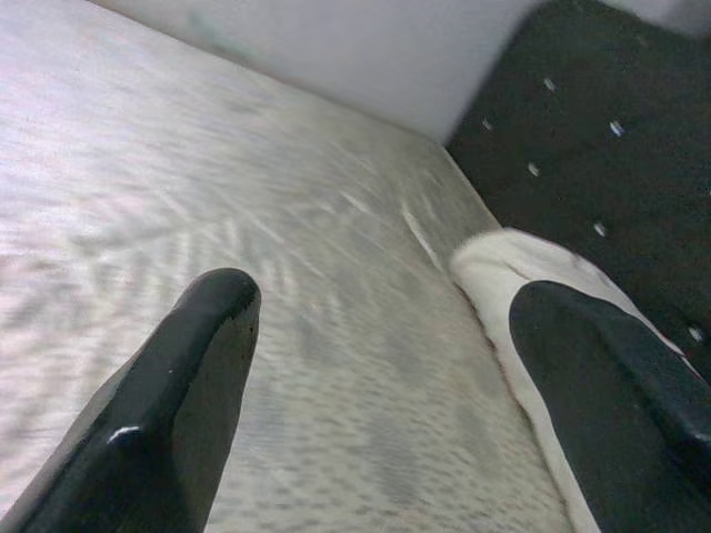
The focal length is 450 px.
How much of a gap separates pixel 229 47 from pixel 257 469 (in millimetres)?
1161

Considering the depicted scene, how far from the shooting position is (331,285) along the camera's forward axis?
0.702 m

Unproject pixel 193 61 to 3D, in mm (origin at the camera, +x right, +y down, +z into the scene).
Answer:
(-413, -508, 1119)

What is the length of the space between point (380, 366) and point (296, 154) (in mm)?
557

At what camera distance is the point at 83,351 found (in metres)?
0.443

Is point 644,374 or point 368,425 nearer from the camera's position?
point 644,374

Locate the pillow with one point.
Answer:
(522, 279)

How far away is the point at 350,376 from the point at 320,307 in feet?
0.392

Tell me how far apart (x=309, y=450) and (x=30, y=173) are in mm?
505

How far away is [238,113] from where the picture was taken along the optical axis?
39.78 inches

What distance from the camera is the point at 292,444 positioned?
1.538 feet

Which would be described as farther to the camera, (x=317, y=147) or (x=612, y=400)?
(x=317, y=147)

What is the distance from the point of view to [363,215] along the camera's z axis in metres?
0.923

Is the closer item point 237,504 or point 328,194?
point 237,504

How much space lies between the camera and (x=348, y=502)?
45.0 cm

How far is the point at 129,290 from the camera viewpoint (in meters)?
0.521

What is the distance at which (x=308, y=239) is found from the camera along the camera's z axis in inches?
30.21

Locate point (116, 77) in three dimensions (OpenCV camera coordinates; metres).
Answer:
(-0.478, -0.370, 0.882)
